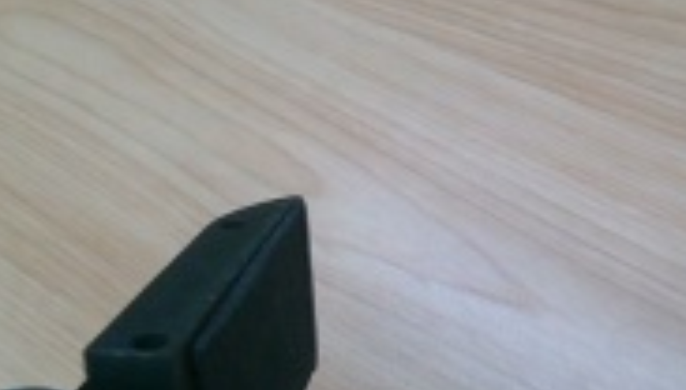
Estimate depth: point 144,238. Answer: Around 16.4 centimeters.
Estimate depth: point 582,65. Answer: Around 17.6 centimeters.
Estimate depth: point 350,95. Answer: Around 18.1 centimeters.
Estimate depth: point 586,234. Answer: Around 14.7 centimeters.
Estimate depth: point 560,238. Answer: Around 14.8 centimeters.
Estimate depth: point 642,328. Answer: Around 13.3 centimeters.
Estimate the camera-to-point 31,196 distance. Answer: Close to 17.5 centimeters.
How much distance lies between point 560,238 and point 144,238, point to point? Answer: That's roughly 7.8 centimeters.
